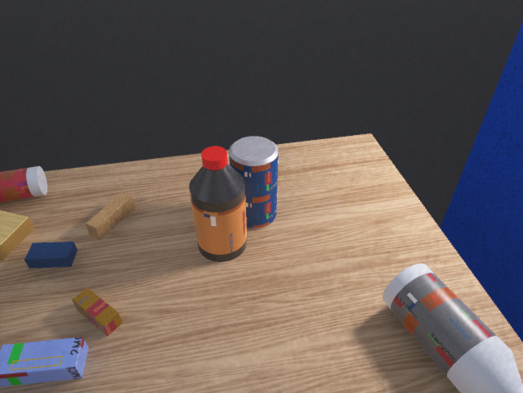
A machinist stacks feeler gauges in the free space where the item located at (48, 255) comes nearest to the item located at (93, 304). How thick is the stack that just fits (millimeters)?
66
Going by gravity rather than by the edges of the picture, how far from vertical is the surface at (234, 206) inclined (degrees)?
0
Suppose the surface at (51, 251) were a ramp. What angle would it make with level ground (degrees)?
0
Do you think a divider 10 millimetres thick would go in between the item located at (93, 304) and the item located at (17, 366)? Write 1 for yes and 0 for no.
1
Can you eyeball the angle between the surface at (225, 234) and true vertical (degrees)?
0
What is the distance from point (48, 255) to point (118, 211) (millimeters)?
110
